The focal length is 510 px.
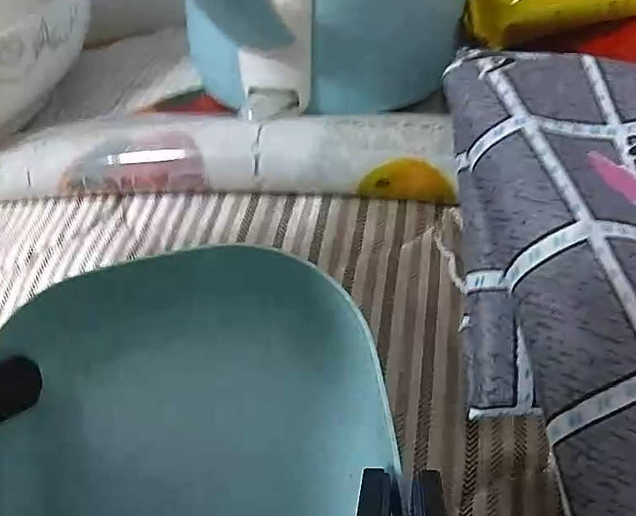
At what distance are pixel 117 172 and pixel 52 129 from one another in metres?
0.093

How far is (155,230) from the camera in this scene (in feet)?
0.721

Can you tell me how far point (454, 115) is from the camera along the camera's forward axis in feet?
0.551

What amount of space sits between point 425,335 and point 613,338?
0.256 ft

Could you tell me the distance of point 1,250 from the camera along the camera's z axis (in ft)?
0.753

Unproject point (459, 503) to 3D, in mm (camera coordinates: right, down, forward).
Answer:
(41, 73, 137)

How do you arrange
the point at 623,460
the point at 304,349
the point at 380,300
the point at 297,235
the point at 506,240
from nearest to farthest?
the point at 623,460 < the point at 506,240 < the point at 304,349 < the point at 380,300 < the point at 297,235

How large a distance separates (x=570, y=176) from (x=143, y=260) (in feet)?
0.435

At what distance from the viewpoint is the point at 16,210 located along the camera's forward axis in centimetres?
24.5

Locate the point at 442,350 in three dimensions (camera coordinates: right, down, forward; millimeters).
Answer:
(42, 32, 170)

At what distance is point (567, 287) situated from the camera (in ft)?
0.379

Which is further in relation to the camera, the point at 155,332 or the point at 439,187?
the point at 439,187

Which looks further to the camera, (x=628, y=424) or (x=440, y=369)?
(x=440, y=369)

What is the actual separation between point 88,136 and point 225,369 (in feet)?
0.467

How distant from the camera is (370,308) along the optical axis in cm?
18.3

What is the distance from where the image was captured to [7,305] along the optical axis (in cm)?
20.6

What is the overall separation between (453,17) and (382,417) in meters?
0.192

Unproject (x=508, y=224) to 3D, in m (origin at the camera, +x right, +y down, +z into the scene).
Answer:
(0.052, -0.010, 0.136)

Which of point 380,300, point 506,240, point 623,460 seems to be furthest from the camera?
point 380,300

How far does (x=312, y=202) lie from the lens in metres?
0.219

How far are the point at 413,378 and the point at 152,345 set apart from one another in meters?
0.090

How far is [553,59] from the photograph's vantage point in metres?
0.163

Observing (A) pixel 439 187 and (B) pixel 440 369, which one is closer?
(B) pixel 440 369
